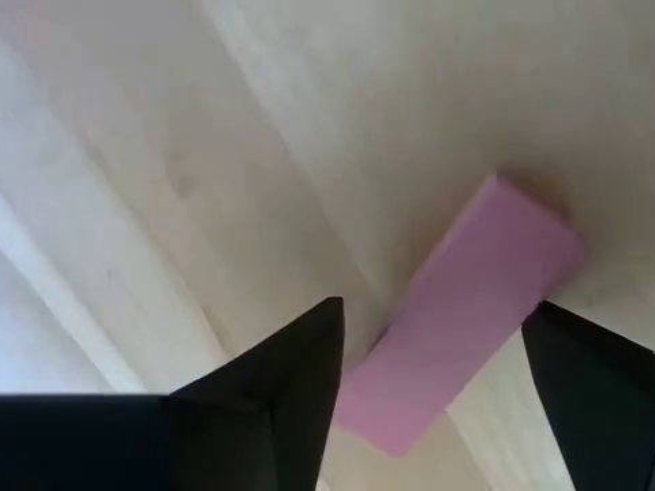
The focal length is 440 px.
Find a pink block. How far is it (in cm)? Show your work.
Pixel: (511, 251)
Edges: (408, 290), (491, 352)
Size in the image = √((491 − 408)² + (352 − 290)²) = 104 px
Actual size ≈ 2.6 cm
Distance from the camera = focal length × actual size ÷ size in the image = 440 × 2.6 ÷ 104 = 11.0 cm
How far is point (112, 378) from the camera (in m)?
0.139
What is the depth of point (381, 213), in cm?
10.8
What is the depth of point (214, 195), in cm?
11.3
